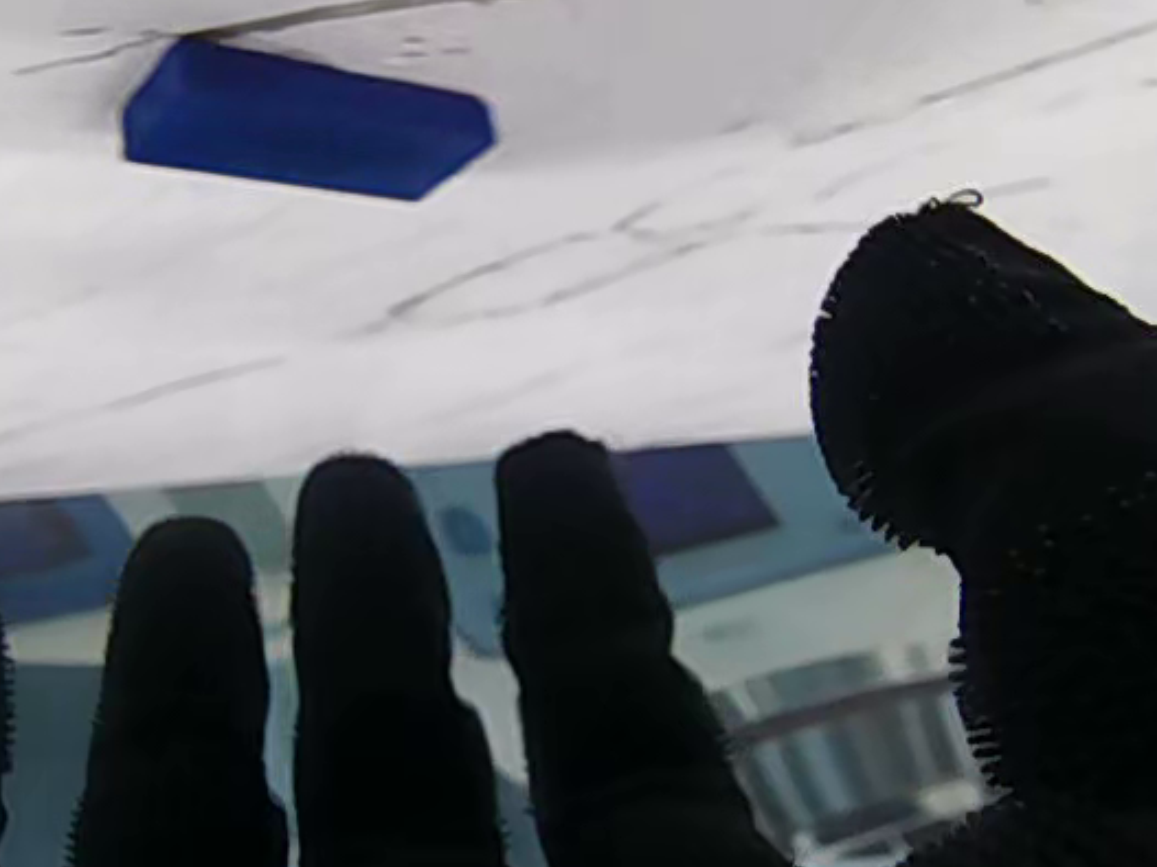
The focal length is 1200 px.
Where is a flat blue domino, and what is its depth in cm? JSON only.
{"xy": [301, 119], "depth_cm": 14.1}
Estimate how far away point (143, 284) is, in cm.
19.8
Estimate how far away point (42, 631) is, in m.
0.499
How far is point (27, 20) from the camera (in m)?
0.122
